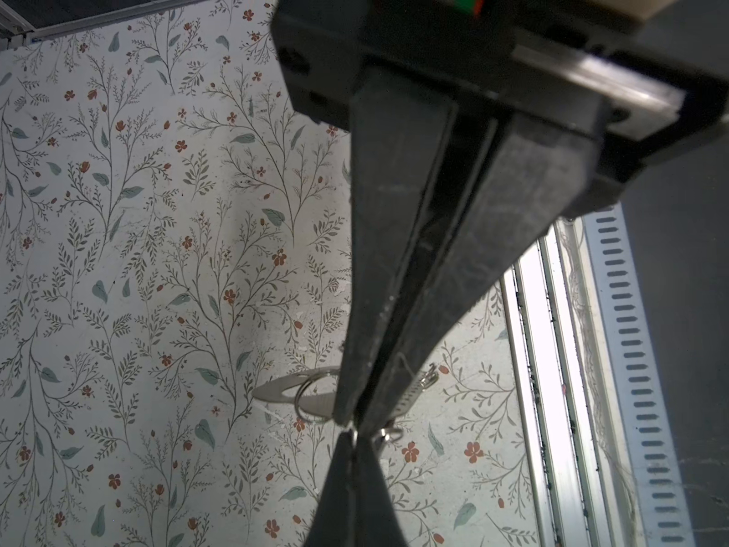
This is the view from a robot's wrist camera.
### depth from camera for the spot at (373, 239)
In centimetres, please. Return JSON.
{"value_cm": 6.9}

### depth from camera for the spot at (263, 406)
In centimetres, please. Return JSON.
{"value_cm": 34.8}

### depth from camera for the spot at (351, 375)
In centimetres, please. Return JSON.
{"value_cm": 8.2}

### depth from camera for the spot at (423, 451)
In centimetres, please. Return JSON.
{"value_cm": 32.5}

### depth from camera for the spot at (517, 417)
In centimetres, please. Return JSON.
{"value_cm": 32.0}

